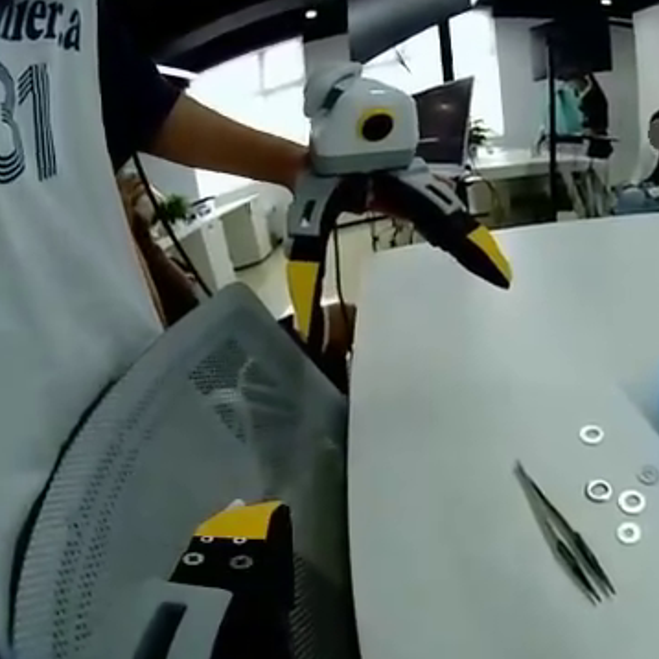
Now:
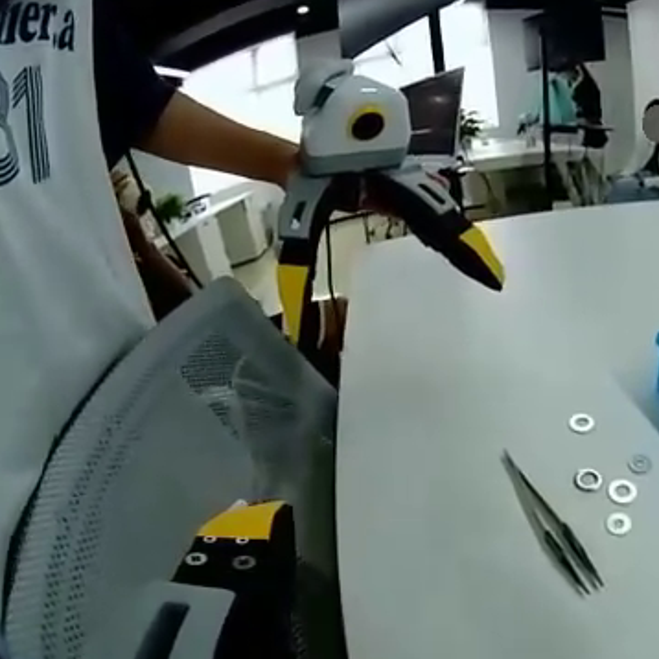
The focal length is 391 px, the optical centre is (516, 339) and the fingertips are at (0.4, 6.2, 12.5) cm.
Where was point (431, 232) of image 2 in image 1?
[439, 233]
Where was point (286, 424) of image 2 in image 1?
[291, 427]
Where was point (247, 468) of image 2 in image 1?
[253, 471]
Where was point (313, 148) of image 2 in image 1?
[323, 148]
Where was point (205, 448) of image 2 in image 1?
[210, 451]
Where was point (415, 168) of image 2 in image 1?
[422, 170]
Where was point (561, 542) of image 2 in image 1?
[574, 551]
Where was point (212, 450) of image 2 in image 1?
[218, 453]
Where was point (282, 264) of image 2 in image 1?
[292, 260]
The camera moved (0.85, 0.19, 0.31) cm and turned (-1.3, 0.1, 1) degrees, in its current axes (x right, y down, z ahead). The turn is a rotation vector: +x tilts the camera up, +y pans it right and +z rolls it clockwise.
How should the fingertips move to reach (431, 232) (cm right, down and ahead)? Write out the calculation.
In image 1: (439, 233)
Lens distortion: too large to triangulate
Depth ~ 27.1 cm
Right of the camera ~ -6.1 cm
Down from the camera ~ -7.7 cm
From the fingertips = (right, down, depth) - fingertips = (-6.1, -7.7, 27.1) - (0.4, 6.2, 12.5) = (-6.5, -13.9, 14.6) cm
If I closed now, would that point be between the fingertips? no
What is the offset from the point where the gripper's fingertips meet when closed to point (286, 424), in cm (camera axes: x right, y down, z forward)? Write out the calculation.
In image 1: (291, 427)
Lens distortion: too large to triangulate
Depth ~ 29.6 cm
Right of the camera ~ -20.2 cm
Down from the camera ~ 7.5 cm
From the fingertips = (right, down, depth) - fingertips = (-20.2, 7.5, 29.6) - (0.4, 6.2, 12.5) = (-20.6, 1.3, 17.1) cm
If I closed now, would that point be between the fingertips? no
